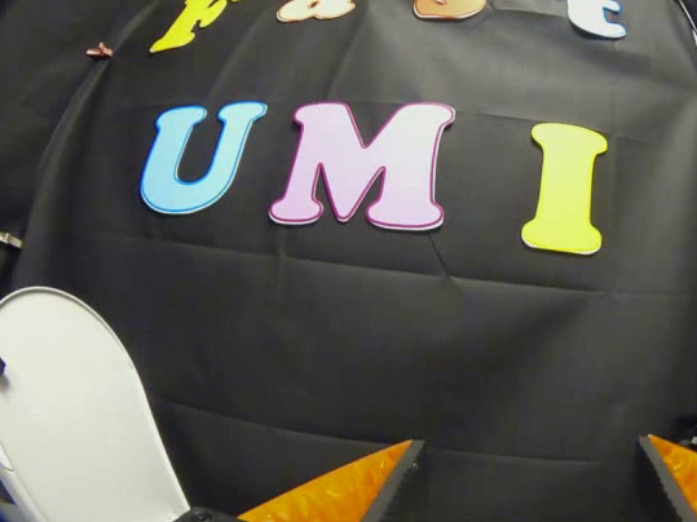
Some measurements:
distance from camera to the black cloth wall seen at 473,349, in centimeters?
I'd estimate 73.7 centimeters.

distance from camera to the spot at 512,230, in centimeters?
Estimated at 77.7 centimeters.

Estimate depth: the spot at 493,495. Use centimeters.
Roughly 66.1 centimeters from the viewpoint.

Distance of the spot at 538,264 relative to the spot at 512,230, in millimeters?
About 92 millimeters apart.

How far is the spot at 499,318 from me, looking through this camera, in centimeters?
73.8 centimeters or so.

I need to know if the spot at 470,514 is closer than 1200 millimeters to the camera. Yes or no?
yes

